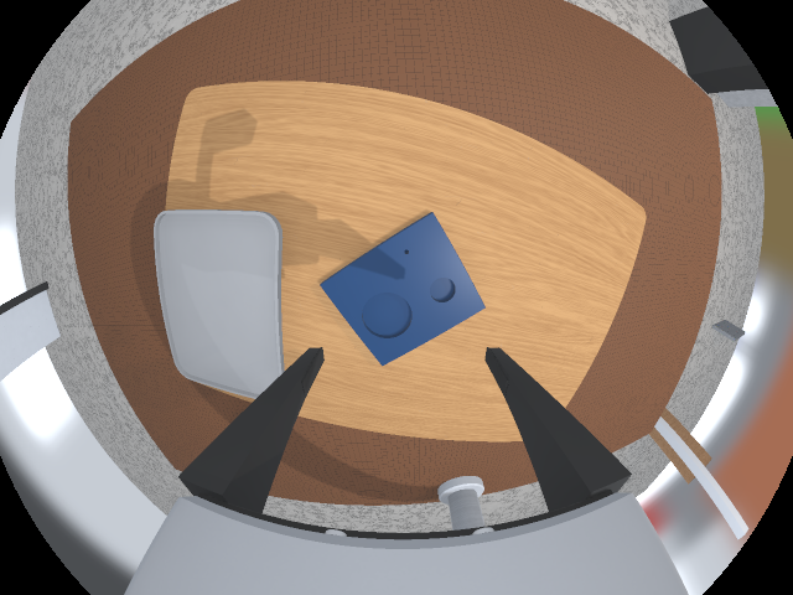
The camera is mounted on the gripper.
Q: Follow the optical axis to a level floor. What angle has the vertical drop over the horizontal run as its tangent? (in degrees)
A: 70°
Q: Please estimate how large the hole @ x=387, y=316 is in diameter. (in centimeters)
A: 5.2 cm
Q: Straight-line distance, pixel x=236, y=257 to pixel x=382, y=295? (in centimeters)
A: 16.9 cm
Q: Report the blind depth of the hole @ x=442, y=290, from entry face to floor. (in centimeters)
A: 0.8 cm
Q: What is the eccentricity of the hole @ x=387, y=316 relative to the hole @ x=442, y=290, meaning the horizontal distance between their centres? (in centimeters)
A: 6.3 cm
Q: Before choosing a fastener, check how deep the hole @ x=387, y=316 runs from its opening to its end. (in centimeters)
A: 0.6 cm
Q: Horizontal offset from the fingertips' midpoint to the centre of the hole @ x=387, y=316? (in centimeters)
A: 2.6 cm
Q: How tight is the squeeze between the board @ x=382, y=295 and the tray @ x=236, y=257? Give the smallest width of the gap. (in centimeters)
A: 4.6 cm
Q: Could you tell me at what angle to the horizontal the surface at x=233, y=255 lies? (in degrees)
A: 0°
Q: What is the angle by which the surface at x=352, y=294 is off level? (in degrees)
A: 0°
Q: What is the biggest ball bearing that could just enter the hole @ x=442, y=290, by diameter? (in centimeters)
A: 2.7 cm
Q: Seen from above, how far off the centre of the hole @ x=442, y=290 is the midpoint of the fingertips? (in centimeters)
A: 4.4 cm
